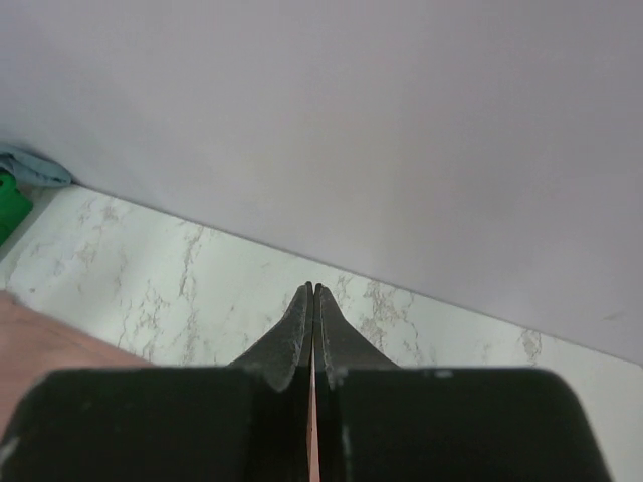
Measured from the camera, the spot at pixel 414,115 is 23.3cm away.
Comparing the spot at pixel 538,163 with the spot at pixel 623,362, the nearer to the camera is the spot at pixel 538,163.
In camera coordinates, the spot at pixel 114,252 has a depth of 55.1cm.
